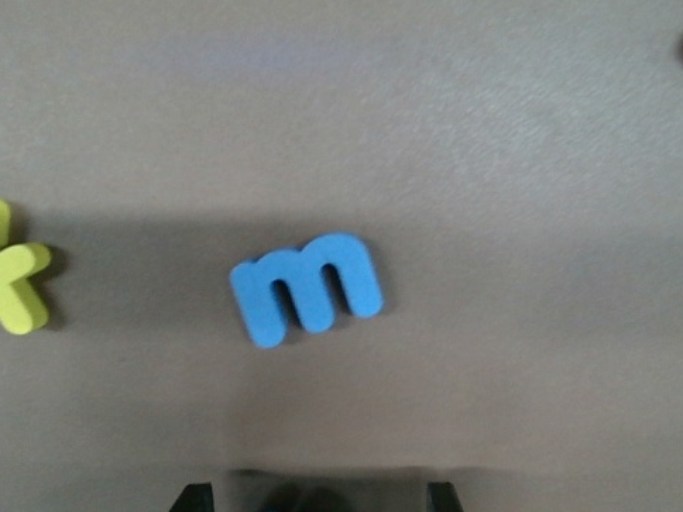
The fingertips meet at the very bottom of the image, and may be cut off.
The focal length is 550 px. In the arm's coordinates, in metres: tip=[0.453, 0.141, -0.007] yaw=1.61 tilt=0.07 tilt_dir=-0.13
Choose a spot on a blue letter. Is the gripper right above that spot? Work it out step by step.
Blue letter: pixel (298, 268)
Spot straight below the gripper: (320, 502)
Error right in the image: about -0.003 m
Error up in the image: about 0.071 m
Image right, in the arm's axes = (cos(yaw), sin(yaw)) = (cos(1.61), sin(1.61)) = (-0.039, 0.999)
Image up, in the arm's axes = (-sin(yaw), cos(yaw)) = (-0.999, -0.039)
Move = error right * image right + error up * image up = -0.003 * (-0.039, 0.999) + 0.071 * (-0.999, -0.039) = (-0.071, -0.006) m
New position = tip + move = (0.453, 0.141) + (-0.071, -0.006) = (0.382, 0.135) m
Distance to move = sqrt((-0.071)^2 + (-0.006)^2) = 0.071 m
Lined up (within 0.02 m)? 0.071 >= 0.02, so no
